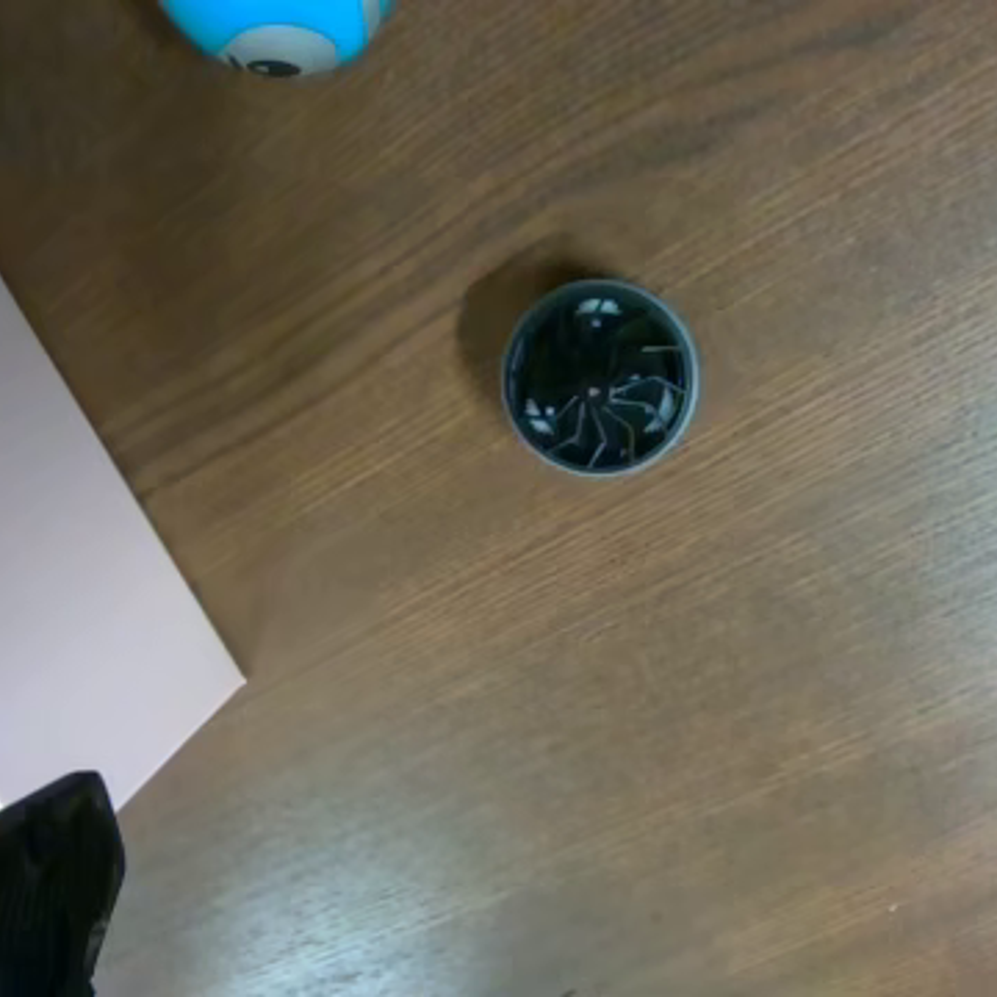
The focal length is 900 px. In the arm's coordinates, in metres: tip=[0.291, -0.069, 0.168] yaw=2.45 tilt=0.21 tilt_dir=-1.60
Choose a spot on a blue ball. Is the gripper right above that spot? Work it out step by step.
Blue ball: at (294, 42)
Going straight down, the gripper lands at: (626, 475)
Gap right in the image ≈ -0.077 m
Gap up in the image ≈ 0.106 m
Image right, in the arm's axes = (cos(yaw), sin(yaw)) = (cos(2.45), sin(2.45)) = (-0.770, 0.638)
Image up, in the arm's axes = (-sin(yaw), cos(yaw)) = (-0.638, -0.770)
Move = gap right × image right + gap up × image up = -0.077 × (-0.770, 0.638) + 0.106 × (-0.638, -0.770) = (-0.008, -0.131) m
New position = tip + move = (0.291, -0.069) + (-0.008, -0.131) = (0.283, -0.200) m
Length of the move = √((-0.008)² + (-0.131)²) = 0.131 m
Lined up (within 0.02 m)? 0.131 ≥ 0.02, so no
